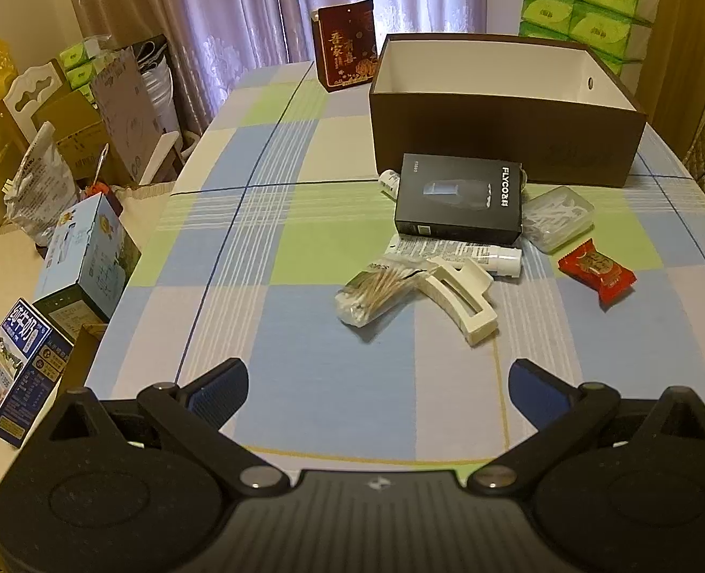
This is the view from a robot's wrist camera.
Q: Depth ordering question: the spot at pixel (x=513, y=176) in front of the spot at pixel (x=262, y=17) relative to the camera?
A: yes
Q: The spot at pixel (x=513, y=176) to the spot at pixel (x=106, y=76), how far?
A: Somewhere around 126.6 centimetres.
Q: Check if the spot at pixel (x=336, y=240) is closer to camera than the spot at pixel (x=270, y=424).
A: no
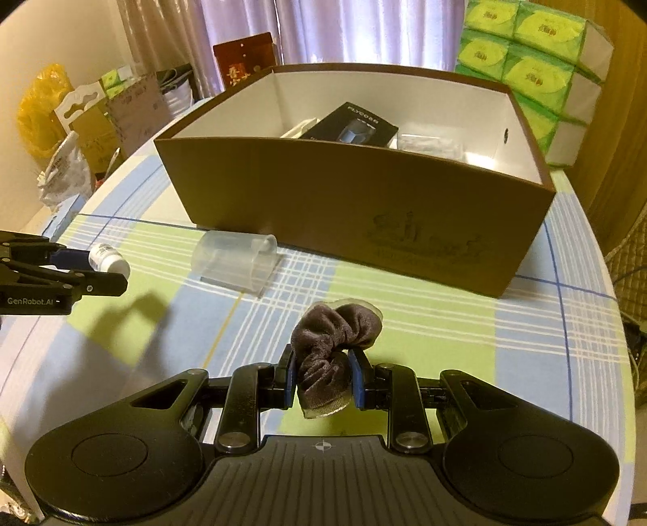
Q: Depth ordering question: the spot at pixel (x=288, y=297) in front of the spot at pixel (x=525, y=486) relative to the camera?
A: no
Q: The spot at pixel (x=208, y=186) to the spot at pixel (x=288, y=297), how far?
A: Somewhere around 13.3 centimetres.
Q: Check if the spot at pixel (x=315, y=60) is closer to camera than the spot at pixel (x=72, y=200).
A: no
